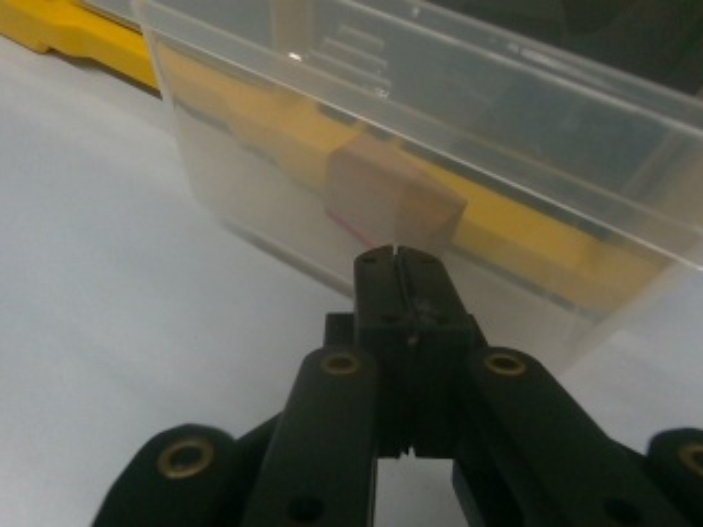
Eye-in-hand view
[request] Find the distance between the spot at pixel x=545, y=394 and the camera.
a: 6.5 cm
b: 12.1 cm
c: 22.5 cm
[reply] a: 6.5 cm
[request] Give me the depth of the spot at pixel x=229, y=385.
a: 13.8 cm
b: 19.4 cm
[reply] a: 13.8 cm
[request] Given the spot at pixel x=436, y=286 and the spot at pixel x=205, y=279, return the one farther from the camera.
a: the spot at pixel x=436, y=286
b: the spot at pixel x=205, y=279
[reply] b: the spot at pixel x=205, y=279
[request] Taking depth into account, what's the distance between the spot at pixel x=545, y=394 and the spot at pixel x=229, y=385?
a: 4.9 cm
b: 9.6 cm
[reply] b: 9.6 cm
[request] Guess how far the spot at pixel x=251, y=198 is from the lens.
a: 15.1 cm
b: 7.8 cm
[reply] a: 15.1 cm
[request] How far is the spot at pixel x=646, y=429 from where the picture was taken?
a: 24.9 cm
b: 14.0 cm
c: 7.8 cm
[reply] b: 14.0 cm
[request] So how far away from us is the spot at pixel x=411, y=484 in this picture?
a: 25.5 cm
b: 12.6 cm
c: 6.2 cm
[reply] b: 12.6 cm
